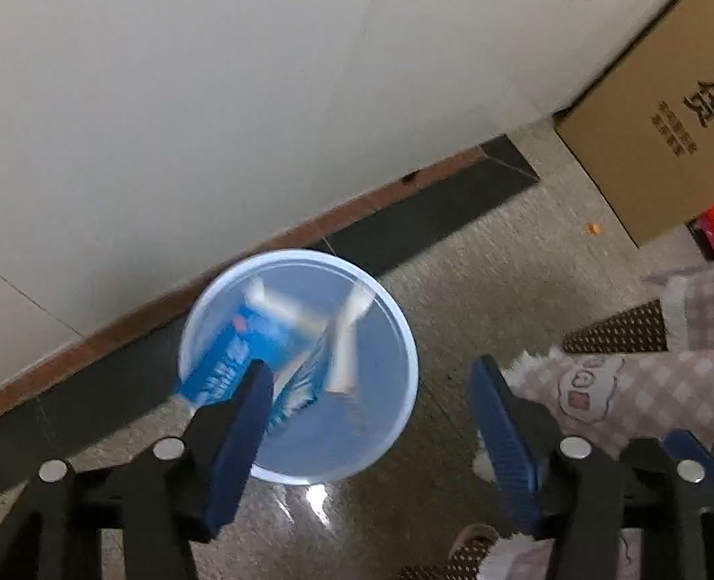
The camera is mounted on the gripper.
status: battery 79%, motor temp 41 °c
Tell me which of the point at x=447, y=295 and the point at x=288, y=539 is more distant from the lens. The point at x=447, y=295
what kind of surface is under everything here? a speckled, shiny stone-like floor
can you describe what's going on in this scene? a gripper with two dark fingers is held above a round, pale blue plastic container with some blue and white packaging in it. it sits near a white wall, with a cardboard box in the upper right corner. some checkered fabric with a fluffy trim is visible on the right.
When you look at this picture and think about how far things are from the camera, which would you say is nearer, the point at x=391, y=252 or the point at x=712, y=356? The point at x=712, y=356
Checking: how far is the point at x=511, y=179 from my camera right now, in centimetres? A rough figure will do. ~94 cm
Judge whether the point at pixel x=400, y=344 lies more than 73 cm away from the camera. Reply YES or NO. NO
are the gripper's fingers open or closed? open
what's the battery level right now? the battery is at 79%.
